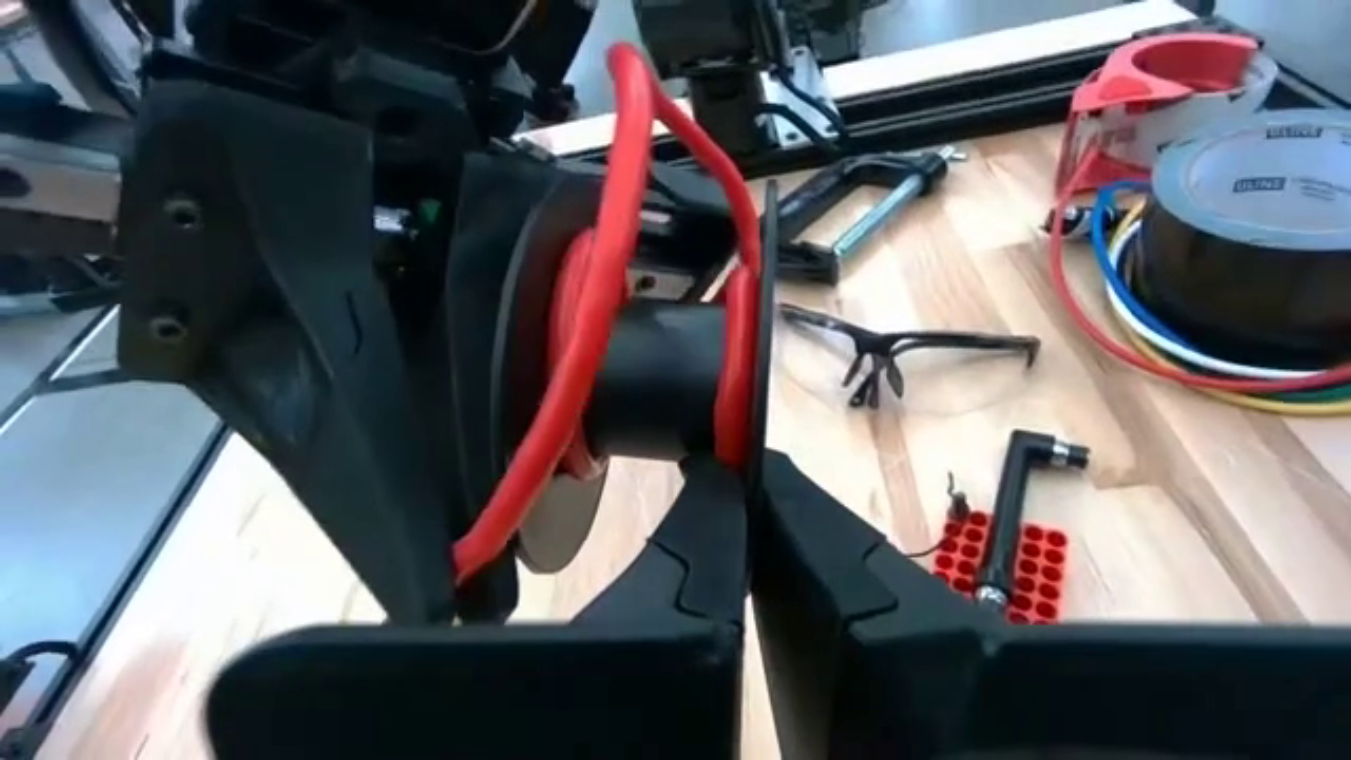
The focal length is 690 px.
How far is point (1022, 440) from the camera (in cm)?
30.8
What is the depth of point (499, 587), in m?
0.096
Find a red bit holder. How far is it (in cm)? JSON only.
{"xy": [1043, 545], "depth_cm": 27.0}
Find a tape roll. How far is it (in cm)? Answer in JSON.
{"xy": [1246, 231], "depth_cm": 28.9}
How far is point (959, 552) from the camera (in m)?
0.276
